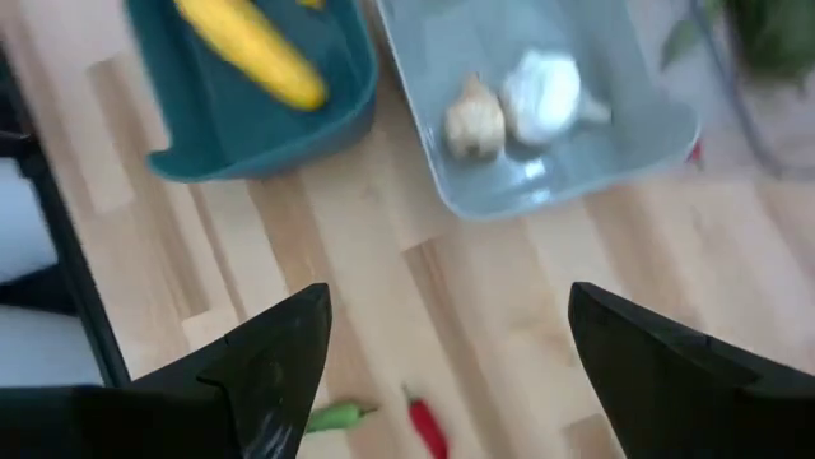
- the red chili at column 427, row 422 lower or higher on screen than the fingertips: lower
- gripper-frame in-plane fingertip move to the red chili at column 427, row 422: left by 1 mm and down by 168 mm
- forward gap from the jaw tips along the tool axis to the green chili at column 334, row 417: 128 mm
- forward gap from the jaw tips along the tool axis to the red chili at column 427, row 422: 125 mm
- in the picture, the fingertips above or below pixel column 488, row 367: above
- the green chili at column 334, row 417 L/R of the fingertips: left
